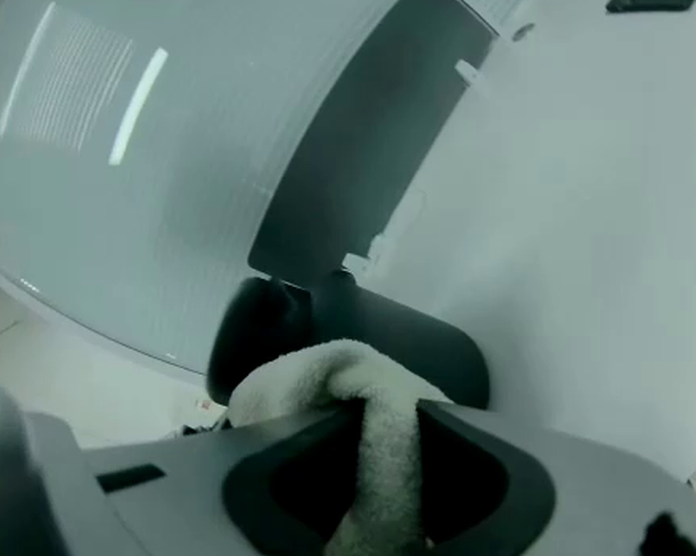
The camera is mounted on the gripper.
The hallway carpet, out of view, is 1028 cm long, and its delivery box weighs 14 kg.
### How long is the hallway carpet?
The hallway carpet is 1028 cm long.

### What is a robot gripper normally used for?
Grasping and holding things

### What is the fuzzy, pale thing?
A piece of cloth

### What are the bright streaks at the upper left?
Light reflections

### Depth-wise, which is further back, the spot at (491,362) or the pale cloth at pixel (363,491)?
the spot at (491,362)

